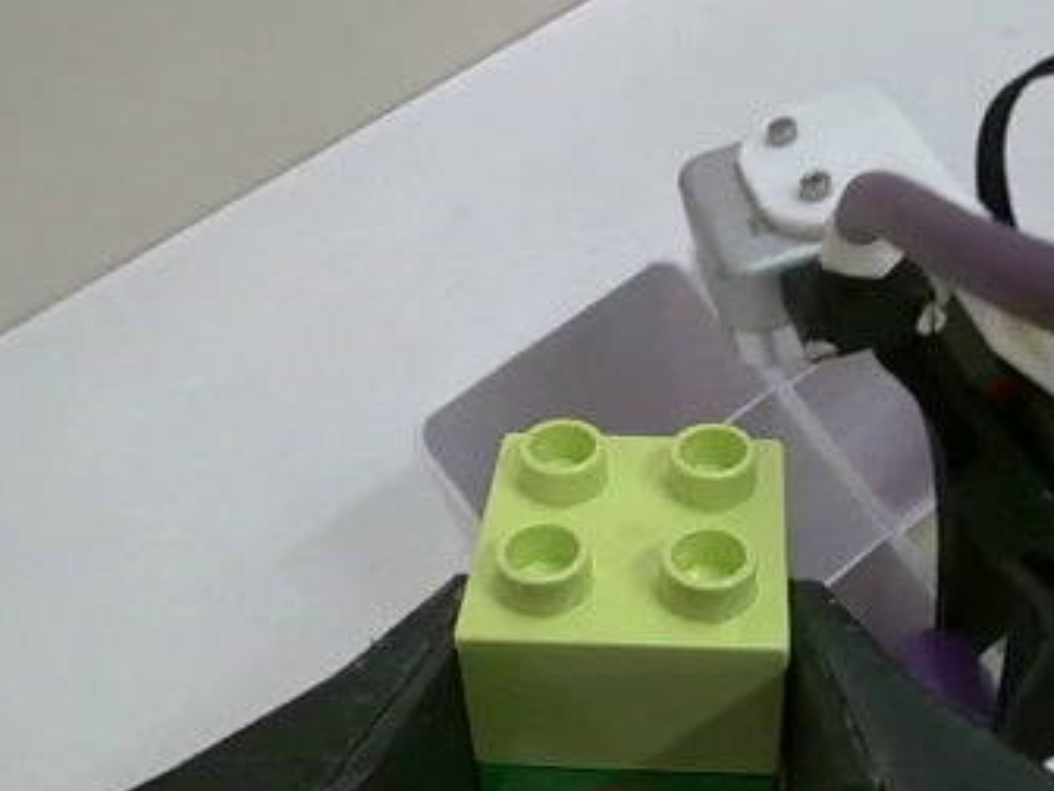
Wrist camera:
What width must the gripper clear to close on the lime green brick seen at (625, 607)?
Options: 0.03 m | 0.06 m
0.03 m
